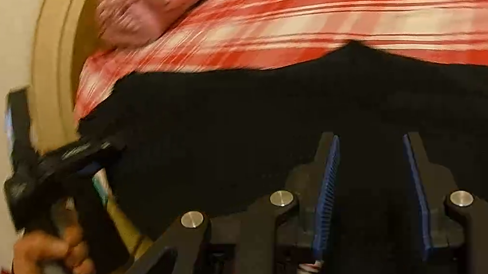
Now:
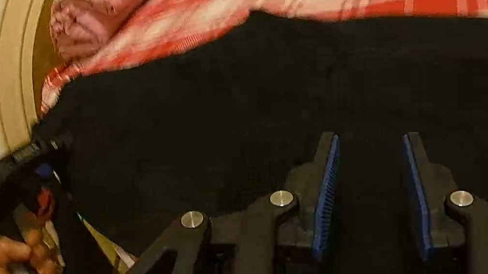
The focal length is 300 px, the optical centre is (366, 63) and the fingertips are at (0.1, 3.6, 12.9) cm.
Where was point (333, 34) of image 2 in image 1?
[426, 75]
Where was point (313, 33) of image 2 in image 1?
[406, 72]
